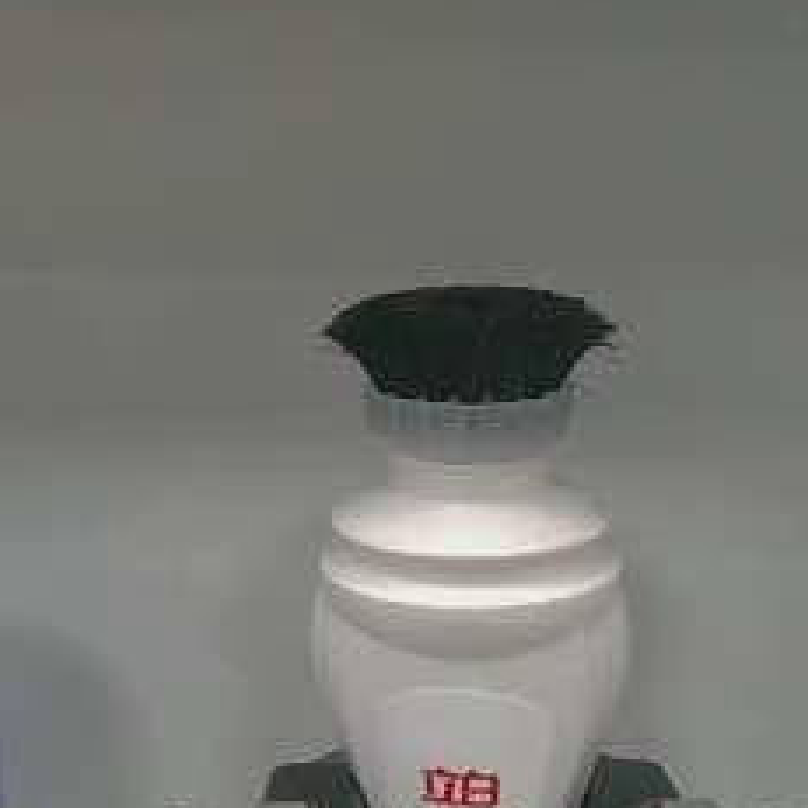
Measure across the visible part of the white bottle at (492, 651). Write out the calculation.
Actual size ≈ 4.0 cm
Edges: (316, 654), (628, 649)
Size in the image = √((628 - 316)² + (654 - 649)²) = 312 px
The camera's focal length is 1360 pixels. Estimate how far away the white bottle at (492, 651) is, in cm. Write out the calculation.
Distance = focal length × actual size / size in the image = 1360 × 4.0 / 312 = 17.4 cm
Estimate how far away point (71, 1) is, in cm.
21.5
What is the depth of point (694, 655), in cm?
23.1
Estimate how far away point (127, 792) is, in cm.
24.2
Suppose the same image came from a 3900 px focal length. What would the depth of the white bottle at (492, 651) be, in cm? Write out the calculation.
Distance = focal length × actual size / size in the image = 3900 × 4.0 / 312 = 50.0 cm
